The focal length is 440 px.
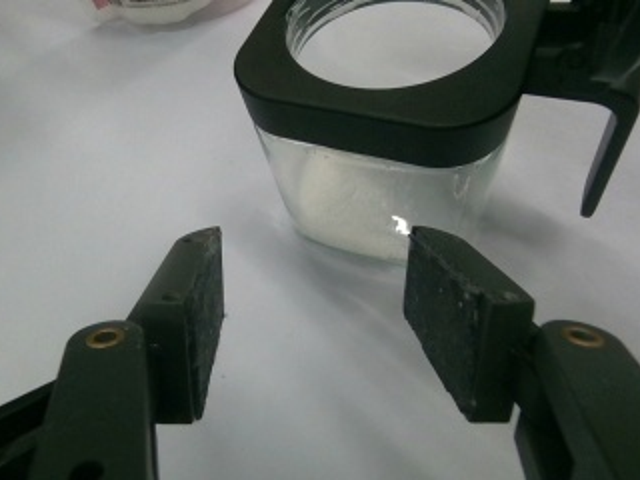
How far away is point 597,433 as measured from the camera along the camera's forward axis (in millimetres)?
53

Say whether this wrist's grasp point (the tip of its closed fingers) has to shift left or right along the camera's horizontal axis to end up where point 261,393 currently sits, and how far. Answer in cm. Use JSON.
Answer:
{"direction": "left", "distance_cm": 2.0}

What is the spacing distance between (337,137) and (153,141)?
0.501 feet

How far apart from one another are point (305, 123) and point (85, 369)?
0.253ft

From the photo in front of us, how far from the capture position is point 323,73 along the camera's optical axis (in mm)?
232

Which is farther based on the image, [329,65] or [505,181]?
[329,65]

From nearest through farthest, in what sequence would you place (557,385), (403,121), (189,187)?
(557,385), (403,121), (189,187)

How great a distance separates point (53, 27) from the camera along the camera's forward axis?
30.0cm

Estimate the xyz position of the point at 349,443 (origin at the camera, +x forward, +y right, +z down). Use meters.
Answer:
(0.143, 0.009, 0.066)

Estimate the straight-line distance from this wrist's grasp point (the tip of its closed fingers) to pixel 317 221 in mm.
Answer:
58

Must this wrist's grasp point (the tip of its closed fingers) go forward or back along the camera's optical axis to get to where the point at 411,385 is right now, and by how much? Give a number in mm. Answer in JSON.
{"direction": "forward", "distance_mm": 37}

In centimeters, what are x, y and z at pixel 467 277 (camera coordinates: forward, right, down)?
(8.0, 2.6, 0.7)

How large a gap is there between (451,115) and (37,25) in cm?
34.5

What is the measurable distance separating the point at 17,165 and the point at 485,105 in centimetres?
25.2

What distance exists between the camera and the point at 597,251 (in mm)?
164

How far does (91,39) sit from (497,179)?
0.275m

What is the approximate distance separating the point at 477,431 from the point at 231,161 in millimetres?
153

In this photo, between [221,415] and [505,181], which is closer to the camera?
[221,415]

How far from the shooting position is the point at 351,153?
0.376ft

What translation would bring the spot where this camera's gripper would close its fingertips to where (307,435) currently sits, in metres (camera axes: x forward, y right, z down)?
(0.033, -0.003, 0.059)

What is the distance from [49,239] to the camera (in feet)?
0.675

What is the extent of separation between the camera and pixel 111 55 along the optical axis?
0.272 meters

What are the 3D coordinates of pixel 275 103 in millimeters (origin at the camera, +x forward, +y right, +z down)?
(110, -12, -35)

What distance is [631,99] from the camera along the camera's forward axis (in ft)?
0.348

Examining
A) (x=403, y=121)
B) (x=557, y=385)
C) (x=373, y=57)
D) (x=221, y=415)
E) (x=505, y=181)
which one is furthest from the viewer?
(x=373, y=57)

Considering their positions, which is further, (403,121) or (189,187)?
(189,187)

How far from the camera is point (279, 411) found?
0.151 meters
